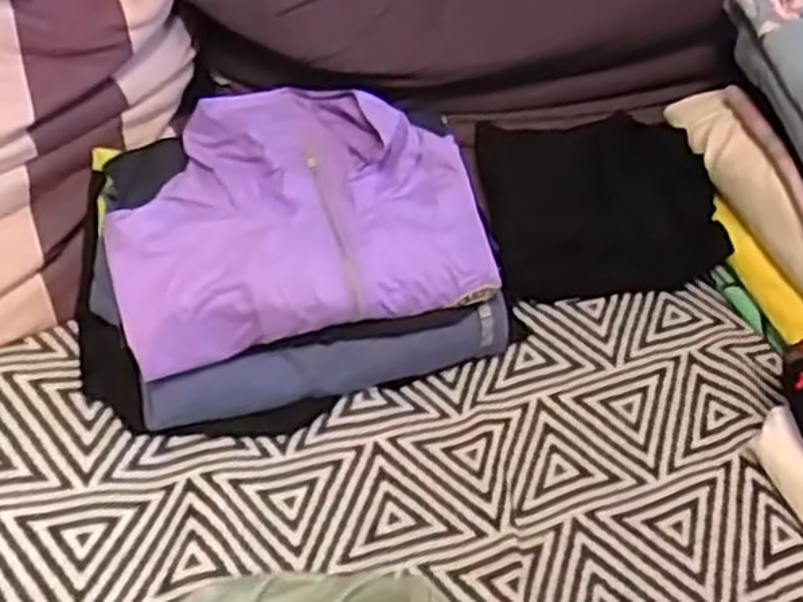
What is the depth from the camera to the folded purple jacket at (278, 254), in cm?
72.6
